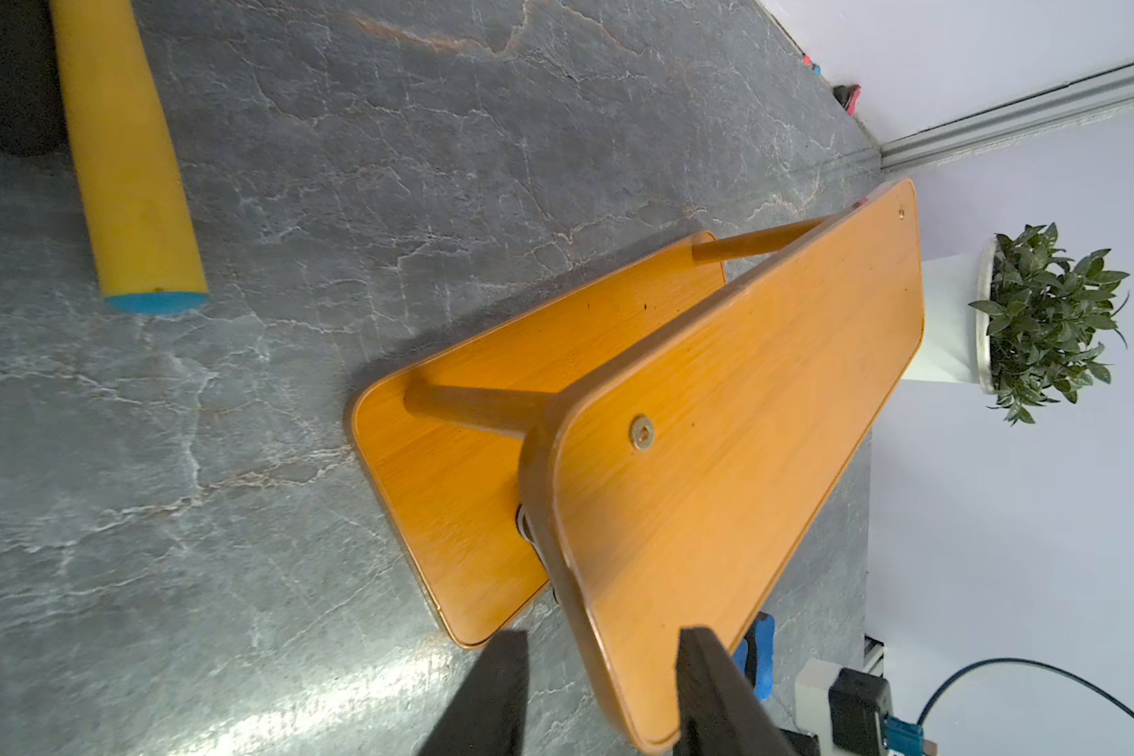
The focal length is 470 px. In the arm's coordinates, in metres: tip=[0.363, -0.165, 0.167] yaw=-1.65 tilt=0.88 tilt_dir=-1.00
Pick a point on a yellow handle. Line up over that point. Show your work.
Yellow handle: at (135, 206)
Where the gripper would land: (594, 653)
Offset right in the image ≈ -0.069 m
Offset up in the image ≈ 0.103 m
Image right, in the arm's axes = (cos(yaw), sin(yaw)) = (cos(-1.65), sin(-1.65)) = (-0.079, -0.997)
Image up, in the arm's axes = (-sin(yaw), cos(yaw)) = (0.997, -0.079)
Move = offset right × image right + offset up × image up = -0.069 × (-0.079, -0.997) + 0.103 × (0.997, -0.079) = (0.108, 0.061) m
Target = tip + move = (0.363, -0.165) + (0.108, 0.061) = (0.471, -0.104) m
Length of the move = √(0.108² + 0.061²) = 0.124 m
Already lined up (within 0.02 m)? 0.124 ≥ 0.02, so no
